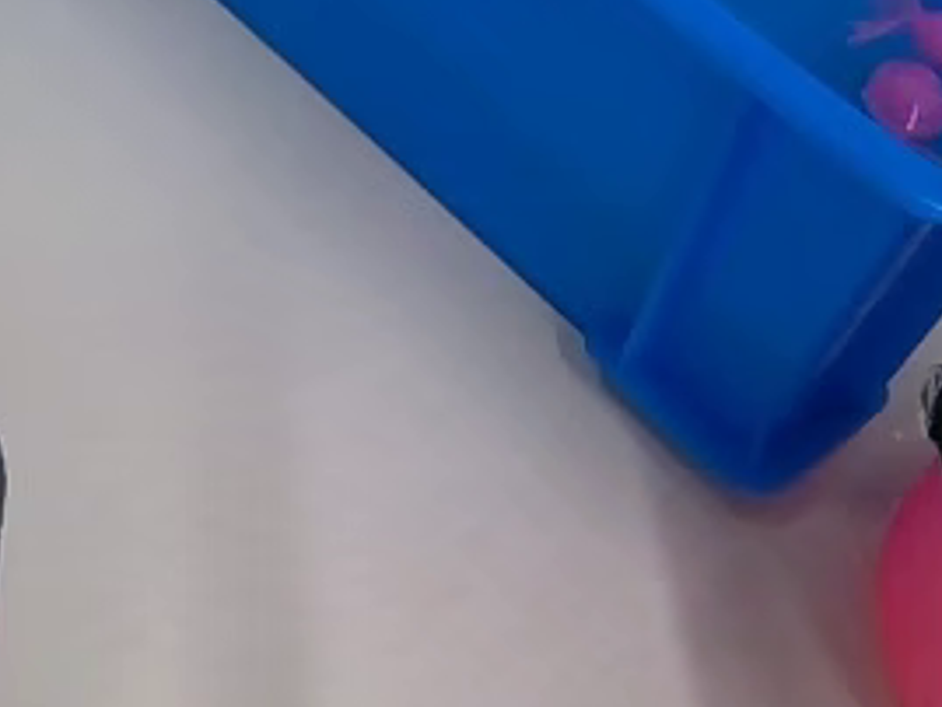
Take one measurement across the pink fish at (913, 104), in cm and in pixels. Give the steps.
Actual size ~ 2.1 cm
Edge pixels: (877, 68), (941, 132)
Apparent size = sqrt((941 - 877)**2 + (132 - 68)**2) = 91 px
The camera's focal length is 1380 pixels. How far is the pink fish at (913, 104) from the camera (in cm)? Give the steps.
Depth = focal length * actual size / apparent size = 1380 * 2.1 / 91 = 31.8 cm
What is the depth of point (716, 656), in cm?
23.3
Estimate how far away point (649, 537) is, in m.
0.245
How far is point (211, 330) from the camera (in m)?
0.259
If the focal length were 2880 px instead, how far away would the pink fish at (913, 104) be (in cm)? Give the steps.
Depth = focal length * actual size / apparent size = 2880 * 2.1 / 91 = 66.5 cm
